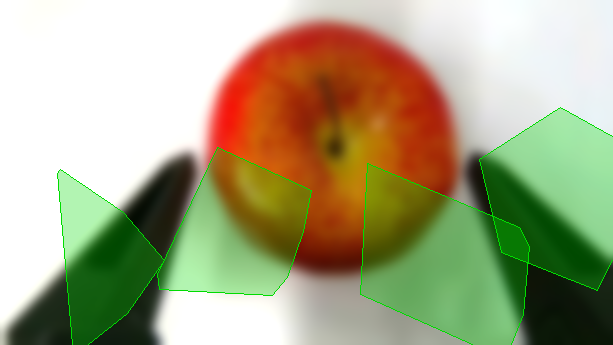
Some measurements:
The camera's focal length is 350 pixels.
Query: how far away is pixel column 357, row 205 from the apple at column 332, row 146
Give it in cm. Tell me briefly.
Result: ~1.9 cm
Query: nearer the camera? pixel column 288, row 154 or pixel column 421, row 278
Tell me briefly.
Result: Should be pixel column 288, row 154.
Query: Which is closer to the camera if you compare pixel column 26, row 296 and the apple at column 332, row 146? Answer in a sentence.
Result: The apple at column 332, row 146 is nearer the lens.
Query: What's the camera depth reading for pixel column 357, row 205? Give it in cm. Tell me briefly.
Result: 10.2 cm.
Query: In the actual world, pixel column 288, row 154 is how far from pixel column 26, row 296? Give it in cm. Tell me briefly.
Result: Straight line: 12.9 cm.
